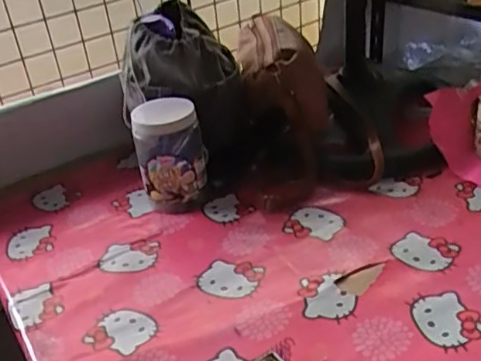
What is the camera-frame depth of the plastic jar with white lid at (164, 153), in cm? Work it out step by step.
Edges: (158, 98), (184, 208)
Real size across the line of sight ≈ 18.1 cm
Apparent size = sqrt((184 - 158)^2 + (208 - 98)^2) = 113 px
Focal length ≈ 590 px
Distance from the camera = focal length * real size / apparent size = 590 * 18.1 / 113 = 94.5 cm
